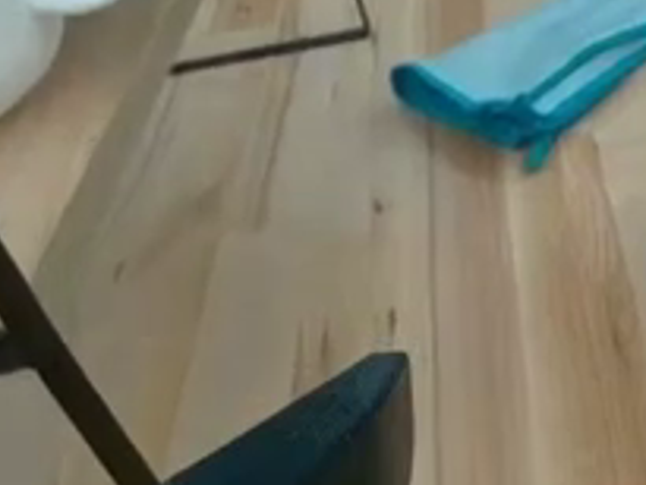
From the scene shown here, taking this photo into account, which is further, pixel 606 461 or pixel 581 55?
pixel 581 55

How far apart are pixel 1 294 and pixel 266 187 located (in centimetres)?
30.7

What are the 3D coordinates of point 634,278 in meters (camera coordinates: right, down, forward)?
(0.121, 0.014, 0.384)

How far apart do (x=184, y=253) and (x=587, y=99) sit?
20.1cm

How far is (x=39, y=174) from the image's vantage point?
0.26m

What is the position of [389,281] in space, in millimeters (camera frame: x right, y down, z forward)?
(29, 16, 429)

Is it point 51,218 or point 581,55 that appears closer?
point 51,218

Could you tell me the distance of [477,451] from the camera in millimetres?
345

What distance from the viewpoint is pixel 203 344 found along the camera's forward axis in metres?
0.43

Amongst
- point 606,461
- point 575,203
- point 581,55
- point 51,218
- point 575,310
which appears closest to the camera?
point 51,218

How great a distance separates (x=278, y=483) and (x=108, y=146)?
203 mm

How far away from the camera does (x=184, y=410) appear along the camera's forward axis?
0.41 metres

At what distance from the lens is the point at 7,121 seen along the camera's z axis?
28.6 centimetres

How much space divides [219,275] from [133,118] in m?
0.19

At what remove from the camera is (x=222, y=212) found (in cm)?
50.7

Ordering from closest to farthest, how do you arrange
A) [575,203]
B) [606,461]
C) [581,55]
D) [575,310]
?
[606,461], [575,310], [575,203], [581,55]

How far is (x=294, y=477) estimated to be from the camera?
7.8 centimetres

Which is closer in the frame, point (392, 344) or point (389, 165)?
point (392, 344)

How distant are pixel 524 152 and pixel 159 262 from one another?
174 mm

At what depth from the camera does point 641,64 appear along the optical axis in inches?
19.77

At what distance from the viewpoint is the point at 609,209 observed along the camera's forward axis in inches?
16.59

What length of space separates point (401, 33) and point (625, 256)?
25.5 centimetres

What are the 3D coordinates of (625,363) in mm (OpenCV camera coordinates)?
(107, 44, 353)
